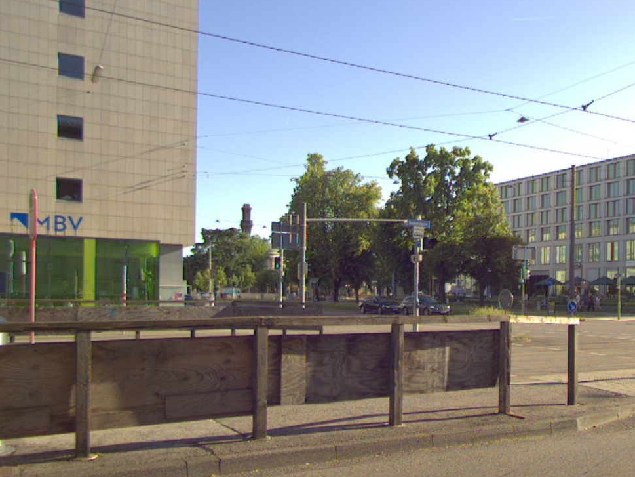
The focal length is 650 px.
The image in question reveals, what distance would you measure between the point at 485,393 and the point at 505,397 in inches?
14.4

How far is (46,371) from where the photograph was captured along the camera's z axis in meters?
5.18

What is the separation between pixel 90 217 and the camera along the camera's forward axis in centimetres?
3822

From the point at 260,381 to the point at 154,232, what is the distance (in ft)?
115

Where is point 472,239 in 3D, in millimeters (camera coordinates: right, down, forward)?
(14291, 102, 58296)

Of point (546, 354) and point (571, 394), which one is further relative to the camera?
point (546, 354)

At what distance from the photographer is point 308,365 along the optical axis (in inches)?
240

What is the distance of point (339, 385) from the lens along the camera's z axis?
618cm

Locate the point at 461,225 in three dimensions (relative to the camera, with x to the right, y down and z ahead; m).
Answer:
(13.39, -1.21, 59.08)

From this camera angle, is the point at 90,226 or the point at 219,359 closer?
the point at 219,359

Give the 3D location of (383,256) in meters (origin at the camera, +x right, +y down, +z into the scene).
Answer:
(7.61, 1.92, 72.50)

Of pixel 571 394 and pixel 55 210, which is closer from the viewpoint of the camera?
pixel 571 394

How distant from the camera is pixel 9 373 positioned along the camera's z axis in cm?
507

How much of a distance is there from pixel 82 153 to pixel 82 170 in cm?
97

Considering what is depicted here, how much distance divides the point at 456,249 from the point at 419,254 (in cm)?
886

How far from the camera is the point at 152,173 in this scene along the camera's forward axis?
1564 inches

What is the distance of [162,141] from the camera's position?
131 feet

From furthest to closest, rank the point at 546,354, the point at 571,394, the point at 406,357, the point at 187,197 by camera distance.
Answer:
the point at 187,197, the point at 546,354, the point at 571,394, the point at 406,357

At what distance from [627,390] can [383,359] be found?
4.40 metres

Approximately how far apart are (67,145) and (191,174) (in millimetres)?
6826

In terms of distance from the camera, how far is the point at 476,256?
2266 inches

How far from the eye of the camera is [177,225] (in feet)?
132

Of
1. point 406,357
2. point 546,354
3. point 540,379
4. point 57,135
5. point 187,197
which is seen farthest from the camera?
point 187,197
